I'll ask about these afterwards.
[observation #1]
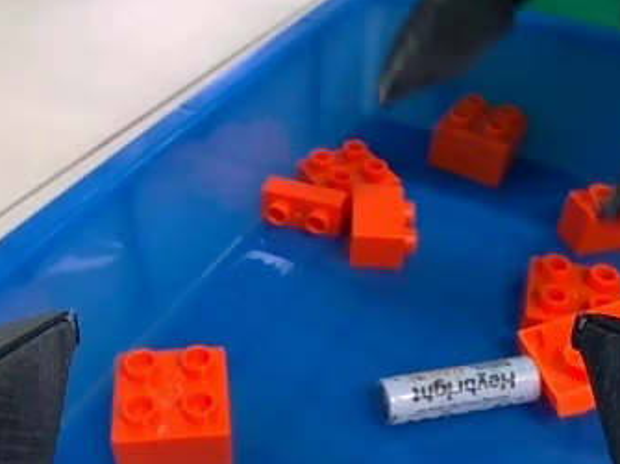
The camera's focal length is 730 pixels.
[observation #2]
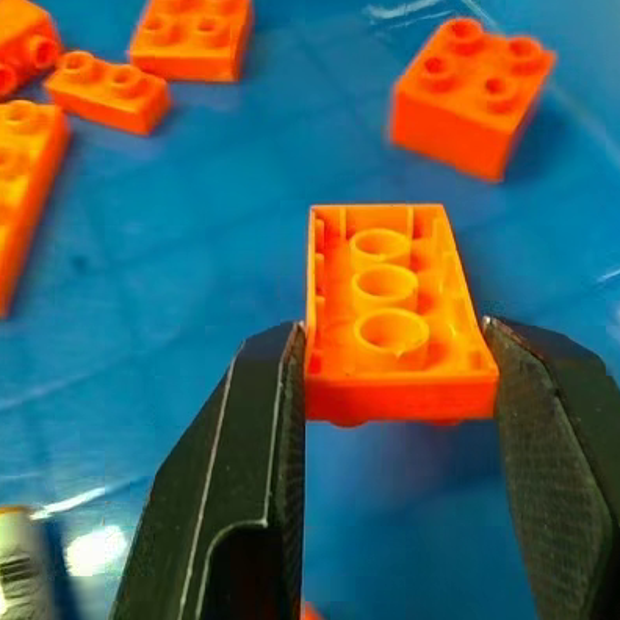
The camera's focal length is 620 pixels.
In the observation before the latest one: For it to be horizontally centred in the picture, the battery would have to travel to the left.
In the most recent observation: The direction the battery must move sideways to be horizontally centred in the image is right.
